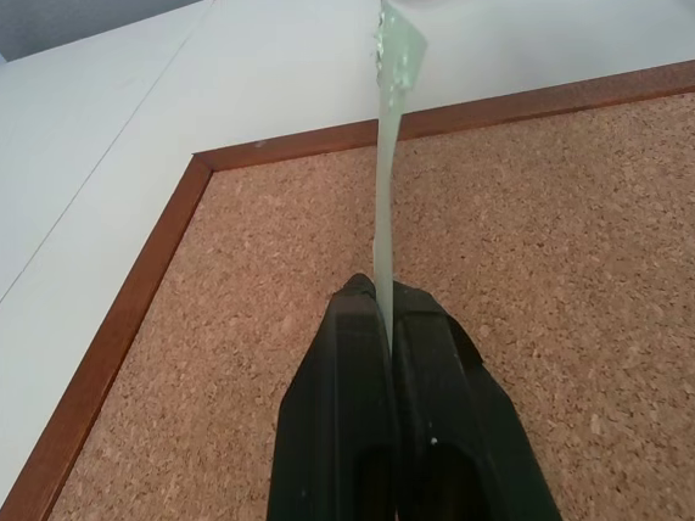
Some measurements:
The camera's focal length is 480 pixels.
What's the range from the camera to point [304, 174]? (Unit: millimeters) It's roughly 216 millimeters from the lens.
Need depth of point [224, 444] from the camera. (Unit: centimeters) 13.7 centimeters, roughly.
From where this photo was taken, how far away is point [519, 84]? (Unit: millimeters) 226 millimeters or so.
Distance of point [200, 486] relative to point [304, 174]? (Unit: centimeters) They're about 13.4 centimeters apart.
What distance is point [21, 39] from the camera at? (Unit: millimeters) It's 732 millimeters away.
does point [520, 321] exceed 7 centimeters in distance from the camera yes
